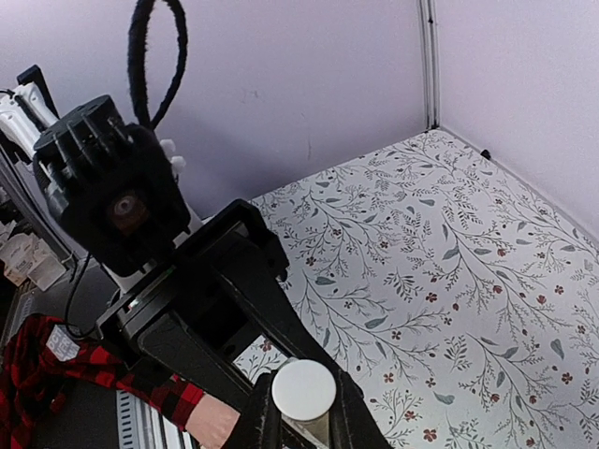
farther from camera: pixel (250, 12) or pixel (555, 73)?
Pixel (250, 12)
Could you estimate how much farther pixel (490, 363) is from the camera than pixel (328, 358)?
22.4 cm
the depth at pixel (471, 300)?
40.8 cm
I'd like to know the distance between pixel (471, 300) and pixel (484, 15).
54.1 cm
Can you measure pixel (328, 358) to pixel (555, 73)?
59.3 cm
Depth reading at pixel (481, 38)?
51.0 cm
How far is pixel (481, 38) to pixel (490, 363)?
60.1 cm
depth of pixel (484, 15)
46.9 cm
